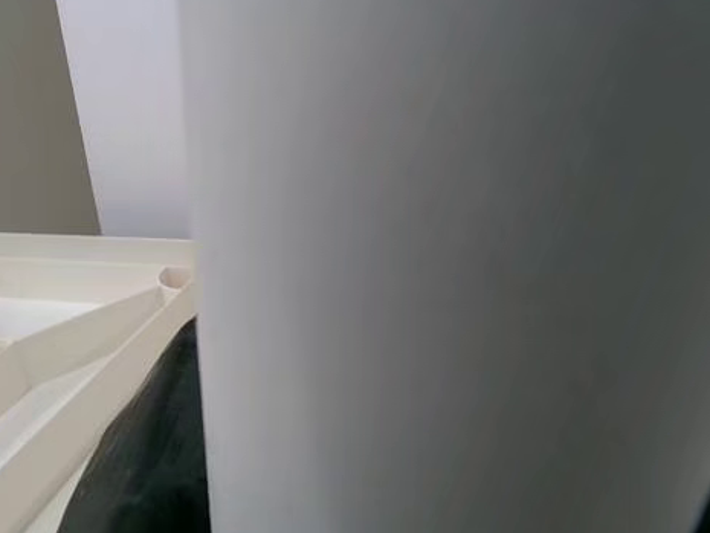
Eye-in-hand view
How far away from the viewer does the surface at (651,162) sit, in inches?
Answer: 1.8
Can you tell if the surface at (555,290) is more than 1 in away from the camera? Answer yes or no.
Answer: Yes
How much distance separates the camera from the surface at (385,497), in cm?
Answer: 5.7
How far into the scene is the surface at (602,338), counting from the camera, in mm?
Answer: 52
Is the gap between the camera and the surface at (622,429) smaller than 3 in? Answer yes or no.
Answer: Yes
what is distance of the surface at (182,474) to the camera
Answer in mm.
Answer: 62
